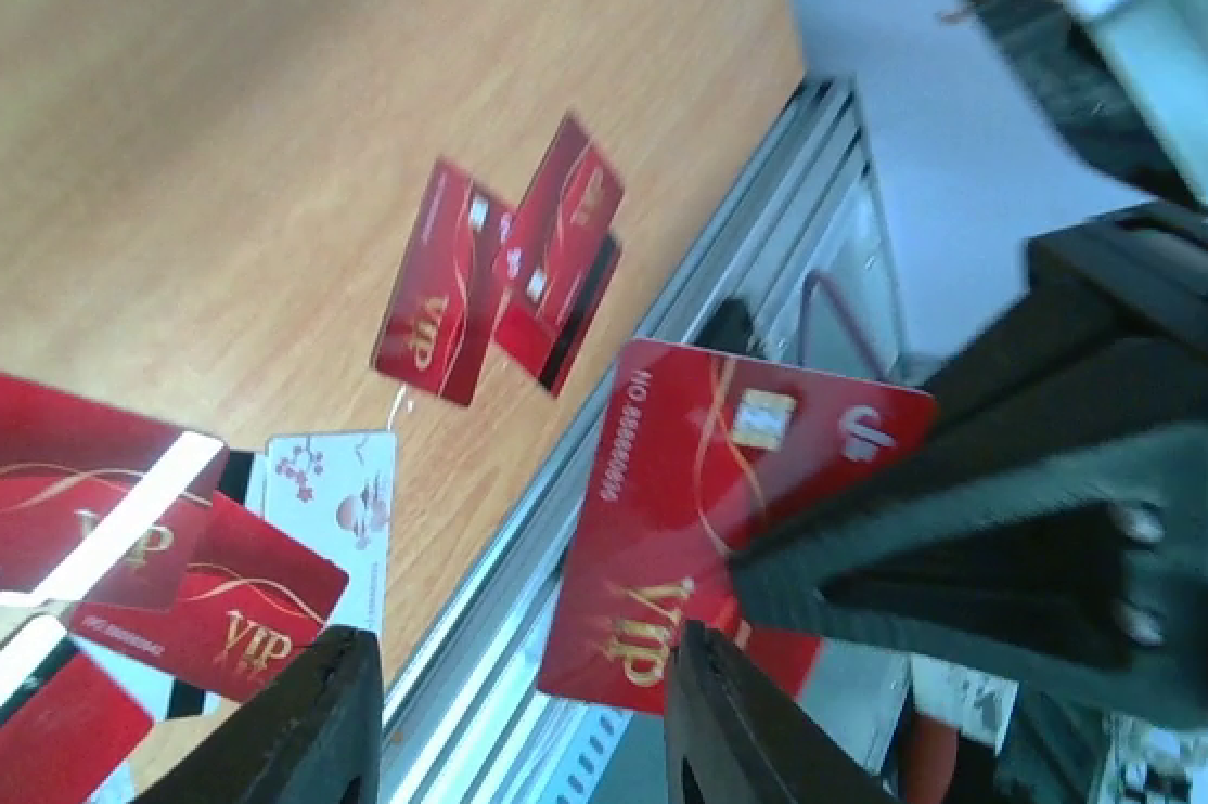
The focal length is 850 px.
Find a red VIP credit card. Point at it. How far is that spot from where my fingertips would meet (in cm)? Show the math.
Where the fingertips would meet: pixel (523, 671), depth ≈ 9.5 cm
Red VIP credit card: pixel (256, 594), depth ≈ 28.0 cm
Forward = object depth − fingertip depth = 28.0 − 9.5 = 18.5 cm
Right of the fingertips ≈ -8.7 cm
Down from the fingertips ≈ 4.0 cm
Total distance = √(forward² + right² + down²) = √(18.5² + (-8.7)² + 4.0²) = 20.8 cm
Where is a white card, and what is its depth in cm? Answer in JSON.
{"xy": [330, 484], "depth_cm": 29.8}
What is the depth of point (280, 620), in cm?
28.8
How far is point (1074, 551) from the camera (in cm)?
15.5
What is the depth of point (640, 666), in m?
0.171
